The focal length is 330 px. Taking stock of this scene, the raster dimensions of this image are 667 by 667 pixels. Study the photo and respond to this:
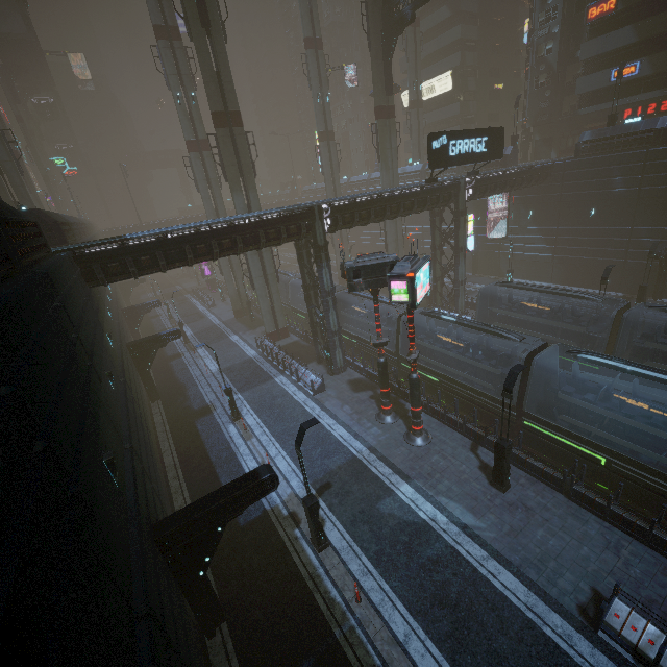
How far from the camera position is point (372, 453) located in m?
17.3

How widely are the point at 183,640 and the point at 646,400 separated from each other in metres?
17.1

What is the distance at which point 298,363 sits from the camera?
25.8 meters

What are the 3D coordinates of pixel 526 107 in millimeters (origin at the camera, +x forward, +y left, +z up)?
(41469, -24039, 28056)

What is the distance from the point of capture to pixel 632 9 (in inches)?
1233

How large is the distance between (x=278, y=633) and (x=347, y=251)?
137 ft

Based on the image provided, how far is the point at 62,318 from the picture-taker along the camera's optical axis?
8570 millimetres

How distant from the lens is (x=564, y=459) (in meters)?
14.8

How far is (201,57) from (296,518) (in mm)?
29810

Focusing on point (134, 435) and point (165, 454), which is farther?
point (165, 454)

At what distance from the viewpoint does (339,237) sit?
45250 mm

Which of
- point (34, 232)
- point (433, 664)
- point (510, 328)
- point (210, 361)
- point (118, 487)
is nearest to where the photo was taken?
point (118, 487)

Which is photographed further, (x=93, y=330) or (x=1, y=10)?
(x=1, y=10)

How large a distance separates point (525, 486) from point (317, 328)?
54.4 ft

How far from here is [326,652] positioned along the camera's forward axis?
1013 centimetres

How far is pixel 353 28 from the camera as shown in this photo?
65.4m

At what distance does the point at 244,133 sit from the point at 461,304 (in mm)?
23420

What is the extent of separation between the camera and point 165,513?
41.4 feet

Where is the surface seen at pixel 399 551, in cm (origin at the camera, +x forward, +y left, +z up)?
(1255, -249, -821)

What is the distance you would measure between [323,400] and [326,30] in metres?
82.8

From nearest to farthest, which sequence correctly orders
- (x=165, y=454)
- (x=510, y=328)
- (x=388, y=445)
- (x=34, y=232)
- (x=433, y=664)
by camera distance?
(x=433, y=664)
(x=34, y=232)
(x=388, y=445)
(x=165, y=454)
(x=510, y=328)

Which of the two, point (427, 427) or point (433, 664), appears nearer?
point (433, 664)

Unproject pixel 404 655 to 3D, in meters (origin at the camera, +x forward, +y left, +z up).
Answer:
(9.80, -2.10, -9.44)
